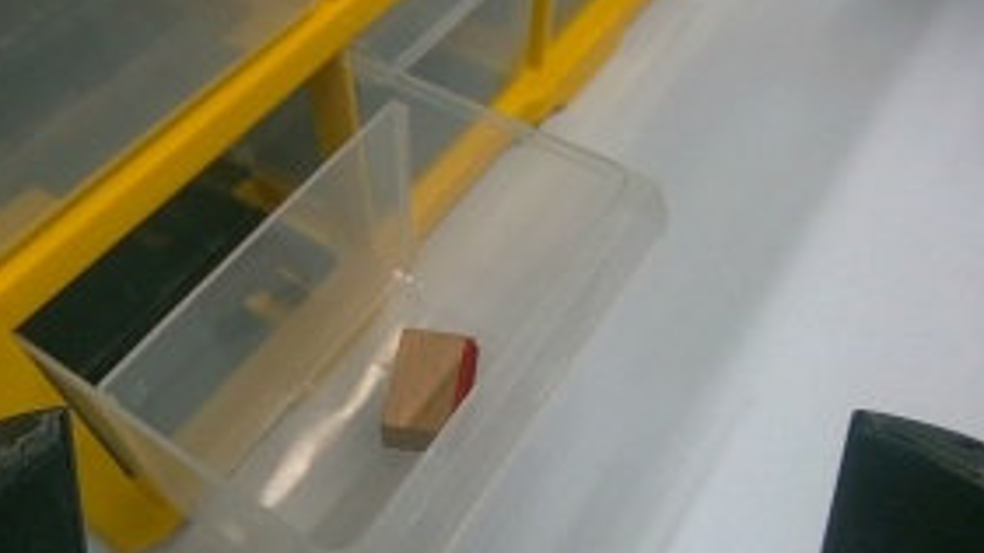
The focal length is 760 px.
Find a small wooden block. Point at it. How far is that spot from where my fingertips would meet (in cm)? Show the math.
Where the fingertips would meet: pixel (450, 435), depth ≈ 11.4 cm
Small wooden block: pixel (432, 372), depth ≈ 23.3 cm
Forward = object depth - fingertip depth = 23.3 - 11.4 = 11.9 cm
Right of the fingertips ≈ 0.5 cm
Down from the fingertips ≈ -1.1 cm
Distance = sqrt(forward^2 + right^2 + down^2) = sqrt(11.9^2 + 0.5^2 + (-1.1)^2) = 12.0 cm
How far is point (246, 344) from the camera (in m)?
0.208
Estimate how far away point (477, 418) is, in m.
0.148
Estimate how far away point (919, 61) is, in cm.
35.4
